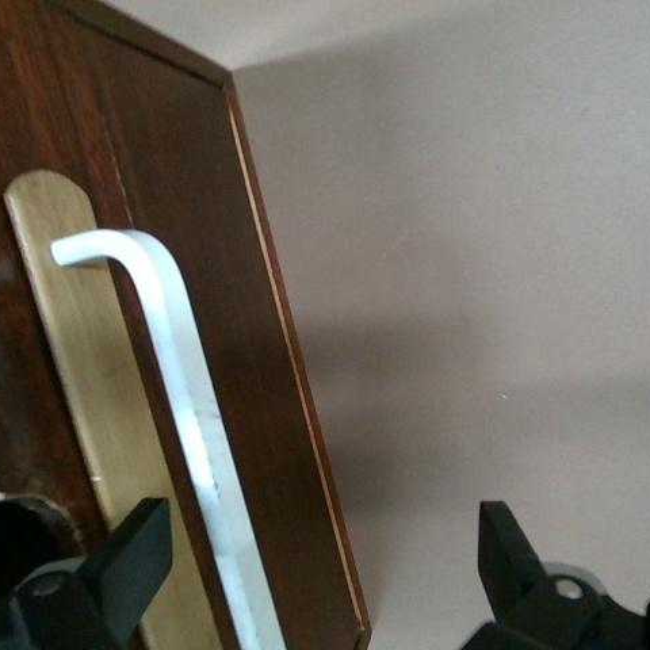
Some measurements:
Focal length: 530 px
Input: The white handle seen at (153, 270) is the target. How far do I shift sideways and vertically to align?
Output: left 4.5 centimeters, then up 8.0 centimeters
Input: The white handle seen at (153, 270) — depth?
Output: about 14.3 centimeters
